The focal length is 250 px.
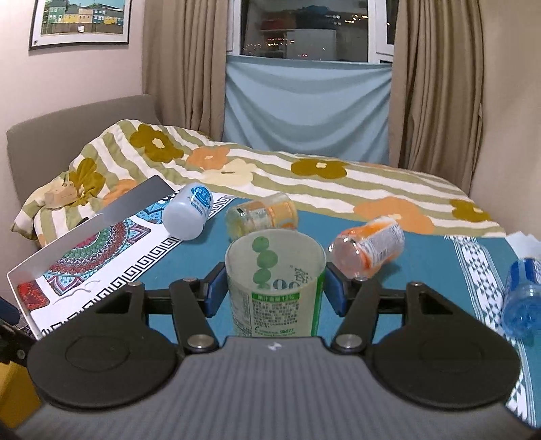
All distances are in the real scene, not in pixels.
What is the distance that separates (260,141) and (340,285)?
1683mm

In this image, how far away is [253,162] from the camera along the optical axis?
118.7cm

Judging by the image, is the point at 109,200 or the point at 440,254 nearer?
the point at 440,254

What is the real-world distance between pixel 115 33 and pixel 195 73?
0.657 metres

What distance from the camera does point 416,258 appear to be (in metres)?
0.302

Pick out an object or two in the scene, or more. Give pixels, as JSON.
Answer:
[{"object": "cup", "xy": [276, 288]}]

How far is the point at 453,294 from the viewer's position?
23.4 centimetres

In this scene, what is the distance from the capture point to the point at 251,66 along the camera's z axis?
148.5 cm

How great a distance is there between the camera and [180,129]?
59.73 inches

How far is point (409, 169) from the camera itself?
136.9 cm

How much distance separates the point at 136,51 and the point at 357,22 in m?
1.521

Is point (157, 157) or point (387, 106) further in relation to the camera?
point (387, 106)

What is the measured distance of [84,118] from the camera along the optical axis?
3.400 feet

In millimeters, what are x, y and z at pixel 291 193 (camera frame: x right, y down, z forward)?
(67, -51, 931)

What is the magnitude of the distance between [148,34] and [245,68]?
80.2cm

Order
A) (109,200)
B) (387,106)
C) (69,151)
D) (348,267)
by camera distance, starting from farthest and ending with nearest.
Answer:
1. (387,106)
2. (69,151)
3. (109,200)
4. (348,267)

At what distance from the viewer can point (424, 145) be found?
1.257 metres

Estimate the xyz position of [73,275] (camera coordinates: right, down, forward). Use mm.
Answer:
(-264, 89, 245)
